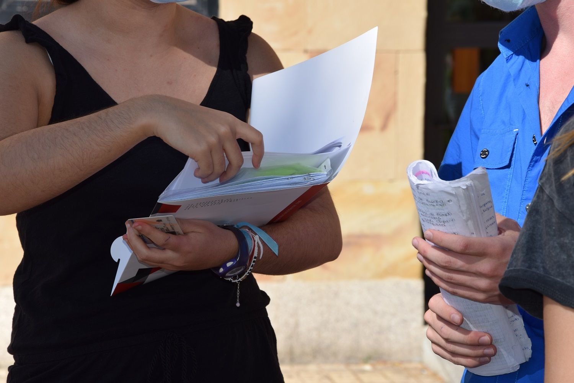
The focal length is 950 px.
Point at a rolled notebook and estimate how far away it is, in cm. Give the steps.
Position in the image: (470, 220)
Endpoints: (429, 162), (513, 370)
Apparent size = sqrt((513 - 429)^2 + (370 - 162)^2) = 224 px
True size ≈ 27.0 cm
Depth = focal length * true size / apparent size = 950 * 27.0 / 224 = 114.5 cm
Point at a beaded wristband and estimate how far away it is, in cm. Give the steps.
Position in the image: (244, 253)
Endpoints: (235, 305), (258, 227)
Apparent size = sqrt((258 - 235)^2 + (305 - 227)^2) = 81 px
True size ≈ 10.9 cm
Depth = focal length * true size / apparent size = 950 * 10.9 / 81 = 127.8 cm
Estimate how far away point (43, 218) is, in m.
1.324
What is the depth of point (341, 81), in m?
1.323
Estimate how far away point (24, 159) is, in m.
1.193
